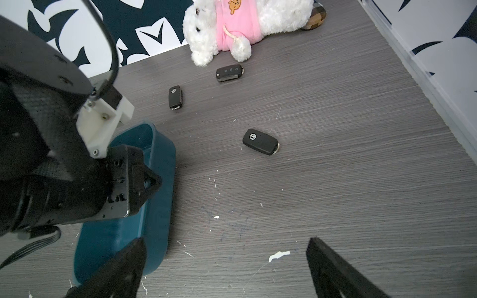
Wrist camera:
Input: how far and which way, in camera directions (left/right, up/down, forward/back), is the car key at pixel (257, 140) from the white teddy bear at pixel (224, 25)? A rough figure will do.
Output: 7 cm right / 26 cm down / 8 cm back
Input: The gripper's maximum opening is 2 cm. Is the car key narrow enough to go between the fingers?
Output: no
